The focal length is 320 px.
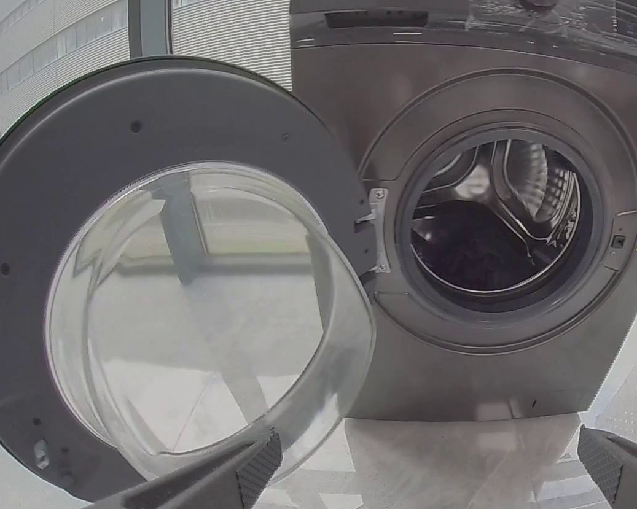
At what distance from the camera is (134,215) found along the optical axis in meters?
0.232

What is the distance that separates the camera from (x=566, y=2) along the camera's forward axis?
0.782 ft

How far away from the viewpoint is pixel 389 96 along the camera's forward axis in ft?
1.192

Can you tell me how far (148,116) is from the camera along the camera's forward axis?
0.218 metres

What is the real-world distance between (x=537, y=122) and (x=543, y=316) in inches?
12.67

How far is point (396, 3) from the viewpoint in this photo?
30.2 centimetres

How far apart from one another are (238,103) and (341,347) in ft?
0.804

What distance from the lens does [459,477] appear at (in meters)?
0.498

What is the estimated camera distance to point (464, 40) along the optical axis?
0.996ft

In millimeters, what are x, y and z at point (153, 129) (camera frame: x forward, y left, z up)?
(223, 122, 88)

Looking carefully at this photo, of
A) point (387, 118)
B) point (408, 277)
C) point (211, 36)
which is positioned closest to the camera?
point (387, 118)

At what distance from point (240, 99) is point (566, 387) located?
2.406 feet

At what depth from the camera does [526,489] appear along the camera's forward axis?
1.406 feet

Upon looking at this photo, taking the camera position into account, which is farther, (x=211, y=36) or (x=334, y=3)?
(x=211, y=36)

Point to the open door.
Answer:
(140,270)

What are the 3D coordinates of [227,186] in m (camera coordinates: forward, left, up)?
(0.276, 0.078, 0.056)

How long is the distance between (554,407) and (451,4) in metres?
0.770

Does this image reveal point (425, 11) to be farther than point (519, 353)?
No
